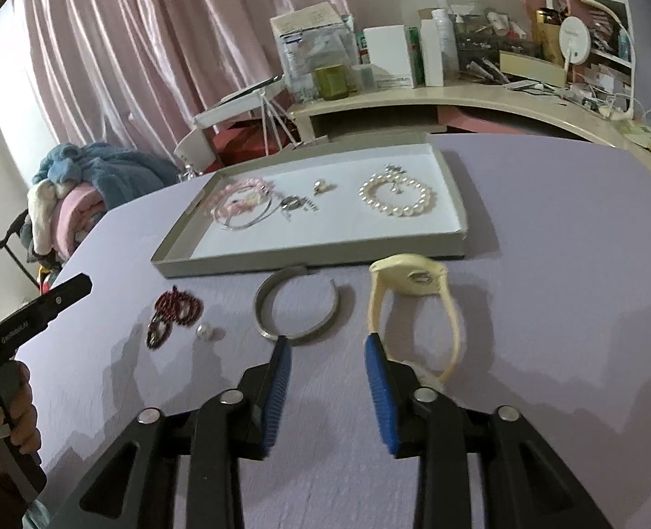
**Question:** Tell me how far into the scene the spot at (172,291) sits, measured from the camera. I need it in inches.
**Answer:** 10.1 inches.

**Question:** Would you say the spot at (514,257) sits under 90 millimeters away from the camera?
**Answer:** no

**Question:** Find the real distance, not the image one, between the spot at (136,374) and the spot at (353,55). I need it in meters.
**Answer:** About 0.813 meters, straight-line.

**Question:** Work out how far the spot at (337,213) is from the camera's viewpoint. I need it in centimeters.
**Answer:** It's about 27.1 centimeters away.

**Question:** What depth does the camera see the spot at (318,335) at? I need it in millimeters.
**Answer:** It's about 183 millimeters away.

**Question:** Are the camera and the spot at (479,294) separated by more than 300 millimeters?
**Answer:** no

